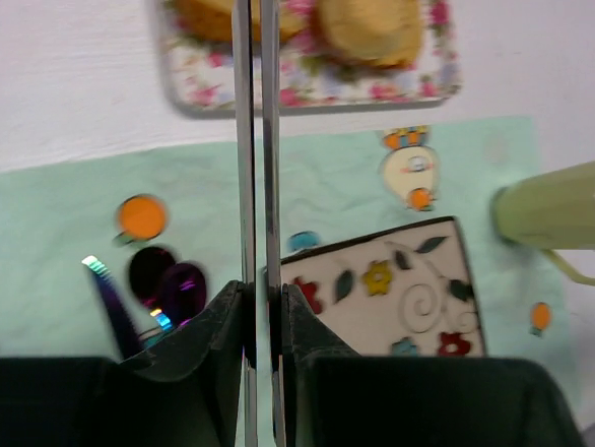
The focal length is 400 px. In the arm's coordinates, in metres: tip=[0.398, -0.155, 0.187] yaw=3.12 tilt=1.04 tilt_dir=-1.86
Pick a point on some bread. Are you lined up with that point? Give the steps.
Bread: pixel (371, 33)
Where the gripper would land, going straight down: (189, 289)
Error right in the image: about 0.128 m
Error up in the image: about 0.200 m
Image right, in the arm's axes = (cos(yaw), sin(yaw)) = (cos(3.12), sin(3.12)) = (-1.000, 0.022)
Image up, in the arm's axes = (-sin(yaw), cos(yaw)) = (-0.022, -1.000)
Move = error right * image right + error up * image up = 0.128 * (-1.000, 0.022) + 0.200 * (-0.022, -1.000) = (-0.132, -0.197) m
Target = tip + move = (0.398, -0.155) + (-0.132, -0.197) = (0.266, -0.352) m
Length of the move = sqrt((-0.132)^2 + (-0.197)^2) = 0.237 m
Lined up (within 0.02 m)? 0.237 >= 0.02, so no
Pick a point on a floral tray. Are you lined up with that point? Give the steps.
Floral tray: pixel (197, 65)
Where the gripper would land, going straight down: (189, 289)
Error right in the image: about 0.005 m
Error up in the image: about 0.177 m
Image right, in the arm's axes = (cos(yaw), sin(yaw)) = (cos(3.12), sin(3.12)) = (-1.000, 0.022)
Image up, in the arm's axes = (-sin(yaw), cos(yaw)) = (-0.022, -1.000)
Move = error right * image right + error up * image up = 0.005 * (-1.000, 0.022) + 0.177 * (-0.022, -1.000) = (-0.009, -0.177) m
Target = tip + move = (0.398, -0.155) + (-0.009, -0.177) = (0.389, -0.332) m
Length of the move = sqrt((-0.009)^2 + (-0.177)^2) = 0.177 m
Lined up (within 0.02 m)? 0.177 >= 0.02, so no
